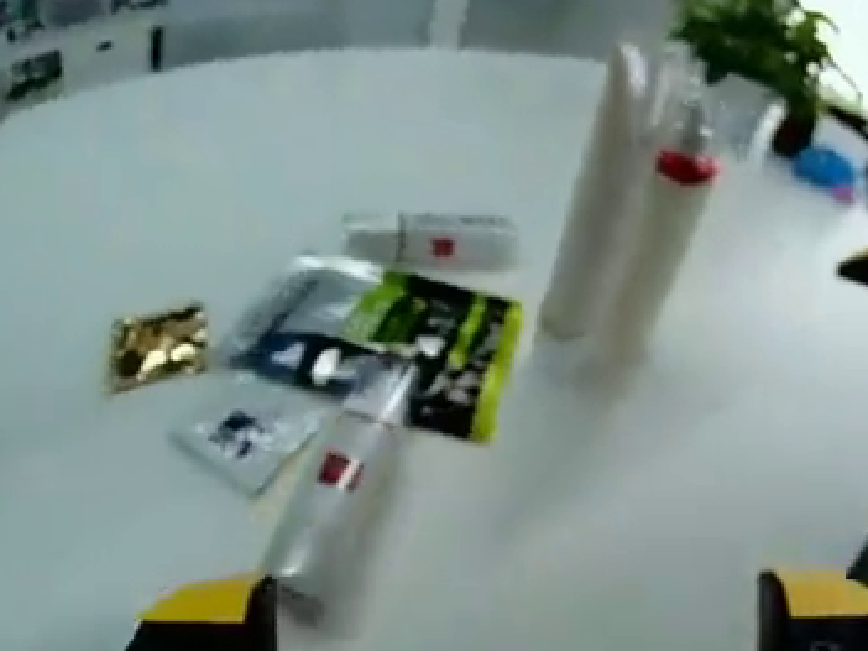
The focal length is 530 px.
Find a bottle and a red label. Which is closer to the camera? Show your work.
Bottle: at (315, 550), depth ≈ 16.9 cm
Red label: at (337, 471), depth ≈ 19.3 cm
Compare the depths: 16.9 < 19.3
Answer: bottle
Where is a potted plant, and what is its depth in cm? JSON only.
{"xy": [755, 33], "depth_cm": 78.5}
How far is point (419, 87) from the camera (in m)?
0.743
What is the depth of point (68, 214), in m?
0.347
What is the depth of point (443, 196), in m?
0.448
